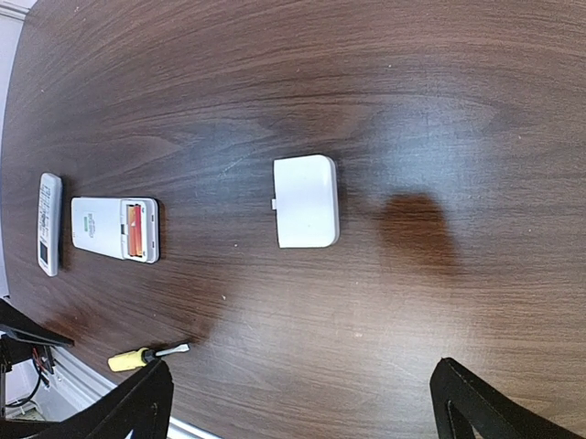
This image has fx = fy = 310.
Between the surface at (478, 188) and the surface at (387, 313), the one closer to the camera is the surface at (478, 188).
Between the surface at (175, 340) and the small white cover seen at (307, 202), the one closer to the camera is the small white cover seen at (307, 202).
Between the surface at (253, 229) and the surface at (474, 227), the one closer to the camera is the surface at (474, 227).
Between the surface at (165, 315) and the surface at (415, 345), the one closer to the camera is the surface at (415, 345).
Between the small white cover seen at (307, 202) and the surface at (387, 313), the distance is 0.083 m.
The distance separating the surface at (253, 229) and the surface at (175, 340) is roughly 0.136 m.
